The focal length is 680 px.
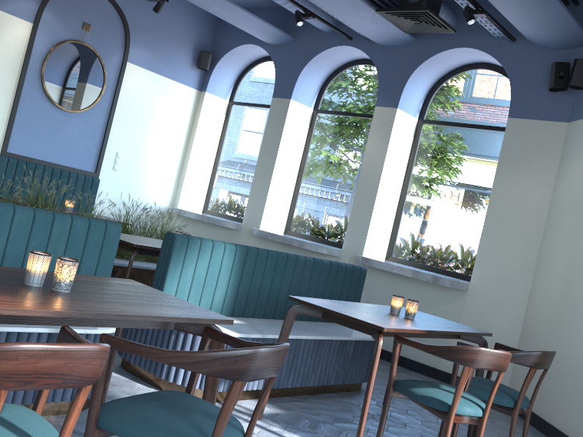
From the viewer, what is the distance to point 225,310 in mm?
4663

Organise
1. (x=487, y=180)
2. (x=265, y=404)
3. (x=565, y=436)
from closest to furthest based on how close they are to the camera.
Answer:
(x=265, y=404), (x=565, y=436), (x=487, y=180)

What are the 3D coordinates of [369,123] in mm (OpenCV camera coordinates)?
(958, -1175, 8332)

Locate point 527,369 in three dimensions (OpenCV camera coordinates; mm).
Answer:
(2077, 1333, 6000)

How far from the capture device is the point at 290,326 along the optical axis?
4071 millimetres

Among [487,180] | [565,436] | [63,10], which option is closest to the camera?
[565,436]

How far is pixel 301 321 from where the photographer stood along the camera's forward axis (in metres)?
5.30

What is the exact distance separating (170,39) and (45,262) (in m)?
7.16

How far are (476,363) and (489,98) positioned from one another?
4.55 meters

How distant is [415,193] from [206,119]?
3435mm

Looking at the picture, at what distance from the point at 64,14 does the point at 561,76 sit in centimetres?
553

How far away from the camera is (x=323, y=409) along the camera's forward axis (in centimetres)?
463

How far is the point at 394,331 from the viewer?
3711 mm

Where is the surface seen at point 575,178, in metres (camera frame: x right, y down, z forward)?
(2.49, -0.35, 5.92)

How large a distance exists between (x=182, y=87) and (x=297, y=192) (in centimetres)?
223

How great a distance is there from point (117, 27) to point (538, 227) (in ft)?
18.2

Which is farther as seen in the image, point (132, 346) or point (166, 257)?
point (166, 257)

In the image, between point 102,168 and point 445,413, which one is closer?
point 445,413

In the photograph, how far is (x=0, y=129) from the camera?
7.60 metres

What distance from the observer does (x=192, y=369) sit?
6.82 ft

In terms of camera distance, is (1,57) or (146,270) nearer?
(146,270)

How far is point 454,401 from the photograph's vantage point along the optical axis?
11.6 feet

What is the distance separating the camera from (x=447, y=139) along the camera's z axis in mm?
7621
